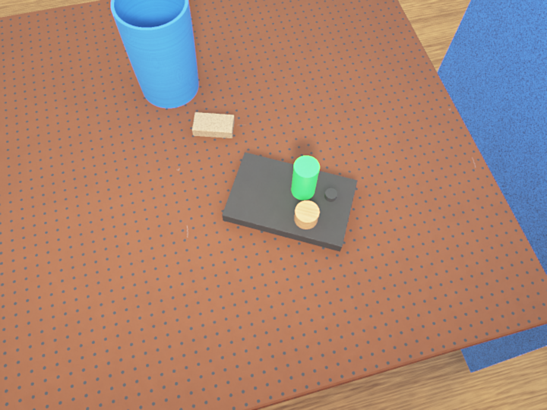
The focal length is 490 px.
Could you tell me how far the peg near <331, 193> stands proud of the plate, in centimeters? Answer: 0.8 cm
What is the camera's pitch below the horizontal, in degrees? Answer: 64°
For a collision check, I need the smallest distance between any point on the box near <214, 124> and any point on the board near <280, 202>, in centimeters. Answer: 3.5 cm
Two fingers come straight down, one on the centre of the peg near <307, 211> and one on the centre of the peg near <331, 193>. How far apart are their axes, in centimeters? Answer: 4.2 cm
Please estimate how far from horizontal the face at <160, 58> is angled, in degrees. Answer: 89°
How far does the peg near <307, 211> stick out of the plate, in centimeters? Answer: 1.9 cm
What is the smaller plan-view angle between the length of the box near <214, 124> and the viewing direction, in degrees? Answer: 89°
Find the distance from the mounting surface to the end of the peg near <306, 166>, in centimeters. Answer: 5.4 cm
